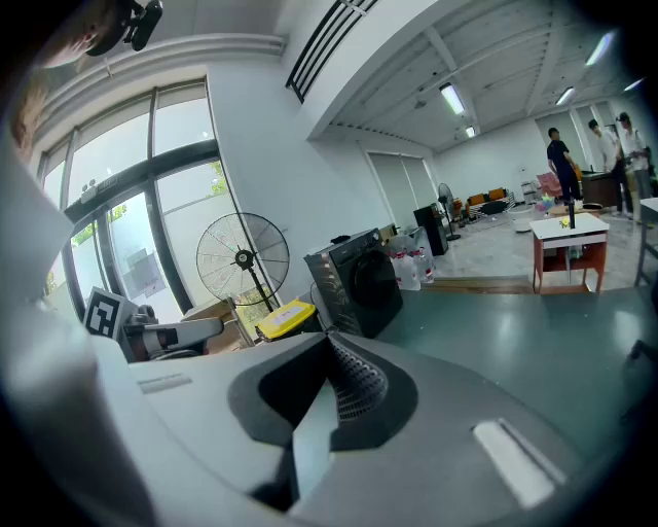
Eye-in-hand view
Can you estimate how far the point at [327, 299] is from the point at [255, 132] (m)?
2.24 m
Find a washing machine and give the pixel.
[355, 283]
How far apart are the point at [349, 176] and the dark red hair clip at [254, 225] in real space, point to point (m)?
dark red hair clip not found
